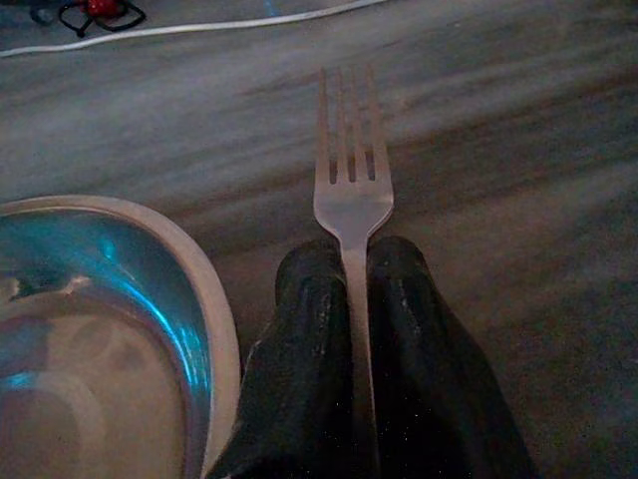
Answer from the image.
> Estimate the distance from the camera to the fork seen at column 350, row 170. Tell me briefly.
138 millimeters, roughly.
> The surface at column 63, row 444 or the surface at column 423, row 142: which one is farther away from the camera? Tell me briefly.
The surface at column 423, row 142, by depth.
> Is the surface at column 369, row 410 in front of the surface at column 237, row 264, as seen from the camera? True or false?
True
> Pick the farther one: the surface at column 430, row 311 or the surface at column 98, row 461. Tell me briefly.
That would be the surface at column 98, row 461.
> What's the depth of the surface at column 520, row 372 in this frame? Tell me briefly.
Its depth is about 90 millimeters.
> Give the 3D distance separating the fork seen at column 350, row 170 and the surface at column 98, row 461. Tell me briefly.
108 millimeters or so.
> Using depth, how far is the surface at column 237, row 264 from the surface at column 520, row 372? Tell me briefly.
Best guess: 79 millimeters.
